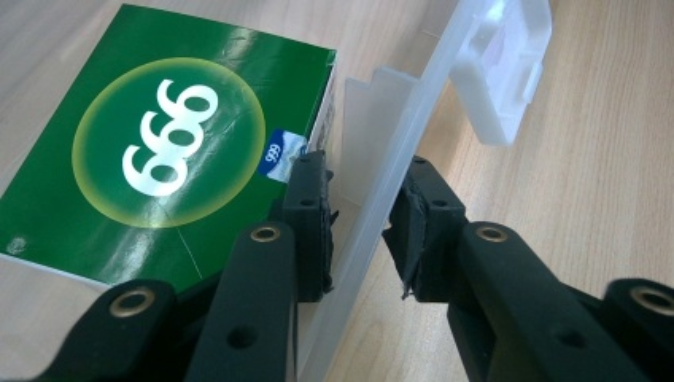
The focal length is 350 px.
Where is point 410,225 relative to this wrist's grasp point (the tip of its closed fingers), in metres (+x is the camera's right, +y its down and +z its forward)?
(0.014, 0.013, -0.021)

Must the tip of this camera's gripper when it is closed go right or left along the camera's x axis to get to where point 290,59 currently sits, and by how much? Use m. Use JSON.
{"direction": "left", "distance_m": 0.020}

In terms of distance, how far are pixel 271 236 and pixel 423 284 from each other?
3.9 centimetres

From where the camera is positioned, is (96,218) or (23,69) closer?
(96,218)

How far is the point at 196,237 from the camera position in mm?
93

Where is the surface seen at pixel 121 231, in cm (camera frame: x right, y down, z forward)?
(-5.8, 1.1, 9.3)

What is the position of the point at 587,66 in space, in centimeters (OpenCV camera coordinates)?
(15.3, -7.7, 21.0)

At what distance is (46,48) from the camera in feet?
0.682

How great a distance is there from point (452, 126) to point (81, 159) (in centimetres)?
17.0

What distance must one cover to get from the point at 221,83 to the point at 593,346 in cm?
11.0

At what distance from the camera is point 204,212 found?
95 millimetres

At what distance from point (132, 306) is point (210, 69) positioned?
3.05 inches

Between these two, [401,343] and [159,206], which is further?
[401,343]

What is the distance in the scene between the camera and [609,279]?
165 mm

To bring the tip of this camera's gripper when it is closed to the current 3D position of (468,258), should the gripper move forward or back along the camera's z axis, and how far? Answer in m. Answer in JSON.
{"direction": "back", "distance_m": 0.037}

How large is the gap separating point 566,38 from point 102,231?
26.6cm

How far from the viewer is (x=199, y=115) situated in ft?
0.343

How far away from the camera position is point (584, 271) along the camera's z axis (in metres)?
0.167

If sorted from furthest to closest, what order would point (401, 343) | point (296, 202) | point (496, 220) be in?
point (496, 220) > point (401, 343) > point (296, 202)

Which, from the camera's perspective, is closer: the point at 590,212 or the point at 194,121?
the point at 194,121

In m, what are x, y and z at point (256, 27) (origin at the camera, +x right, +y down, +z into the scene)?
(-0.051, -0.103, 0.217)

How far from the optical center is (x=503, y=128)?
0.137 meters

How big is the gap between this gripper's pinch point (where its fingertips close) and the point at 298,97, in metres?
0.030

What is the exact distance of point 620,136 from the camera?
193 millimetres

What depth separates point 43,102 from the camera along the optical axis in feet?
0.638

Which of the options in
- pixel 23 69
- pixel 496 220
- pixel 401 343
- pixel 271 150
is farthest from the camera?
pixel 23 69
